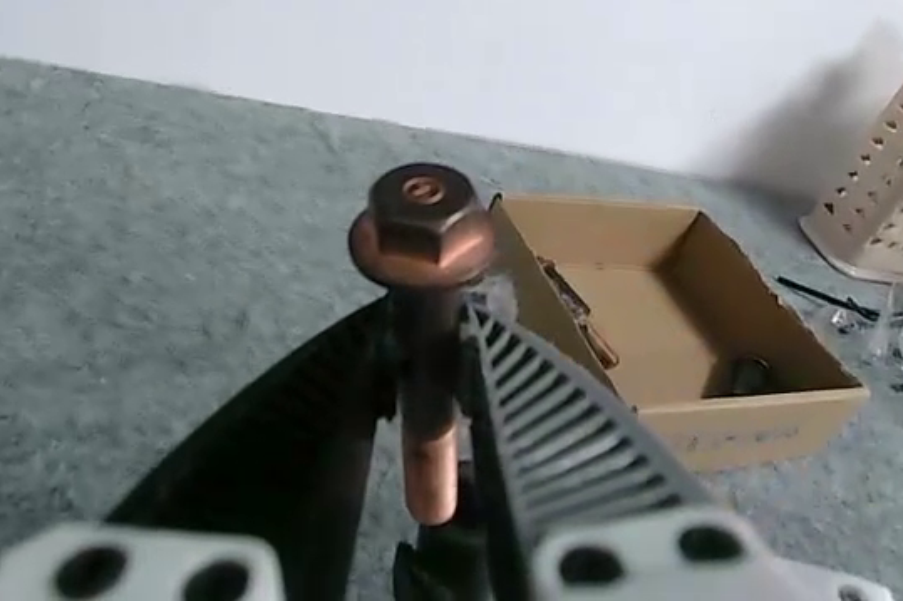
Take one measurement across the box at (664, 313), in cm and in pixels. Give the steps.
Actual span ≈ 19.9 cm
Opposite edges: (529, 196), (819, 446)
Apparent span = √((819 - 529)² + (446 - 196)²) = 383 px
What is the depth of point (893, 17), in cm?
59.8
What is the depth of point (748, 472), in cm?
37.8
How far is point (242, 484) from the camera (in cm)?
9.0
